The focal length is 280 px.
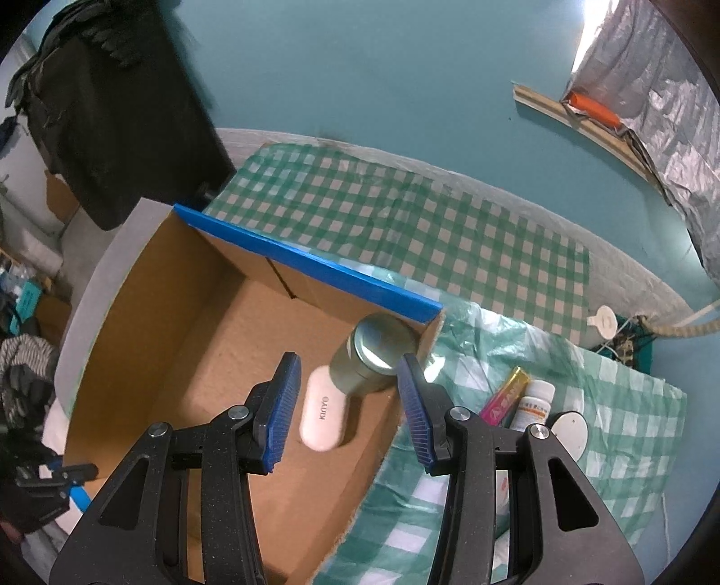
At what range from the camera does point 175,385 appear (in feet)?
0.79

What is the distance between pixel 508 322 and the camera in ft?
0.79

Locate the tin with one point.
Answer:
[369,360]

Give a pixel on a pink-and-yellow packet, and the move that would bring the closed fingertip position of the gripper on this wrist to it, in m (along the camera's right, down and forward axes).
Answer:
[504, 398], offset (0.138, 0.059, 0.076)

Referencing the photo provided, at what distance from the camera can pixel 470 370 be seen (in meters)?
0.23

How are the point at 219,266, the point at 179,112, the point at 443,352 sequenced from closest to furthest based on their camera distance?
the point at 443,352 < the point at 219,266 < the point at 179,112

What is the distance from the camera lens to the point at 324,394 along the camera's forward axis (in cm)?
20.6

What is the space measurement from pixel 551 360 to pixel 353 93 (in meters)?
0.71

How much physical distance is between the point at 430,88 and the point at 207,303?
0.61 metres

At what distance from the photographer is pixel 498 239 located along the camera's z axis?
64.8 centimetres

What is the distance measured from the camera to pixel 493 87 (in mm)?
403

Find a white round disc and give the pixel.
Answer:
[569,432]

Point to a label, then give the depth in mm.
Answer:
[533, 405], 184 mm

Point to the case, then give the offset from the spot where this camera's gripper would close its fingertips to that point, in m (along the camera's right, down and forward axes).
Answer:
(322,416), offset (-0.021, 0.061, 0.069)

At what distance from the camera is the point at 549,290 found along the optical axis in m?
0.58

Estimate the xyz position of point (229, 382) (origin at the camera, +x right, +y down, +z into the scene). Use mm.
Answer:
(-115, 88, 241)

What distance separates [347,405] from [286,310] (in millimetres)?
110

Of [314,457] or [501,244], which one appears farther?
[501,244]

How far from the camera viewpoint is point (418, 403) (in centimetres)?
8.3

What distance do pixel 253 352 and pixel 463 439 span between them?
0.23 metres

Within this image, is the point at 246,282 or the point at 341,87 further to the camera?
the point at 341,87

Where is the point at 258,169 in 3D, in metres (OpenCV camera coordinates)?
(-0.295, -0.399, 0.817)
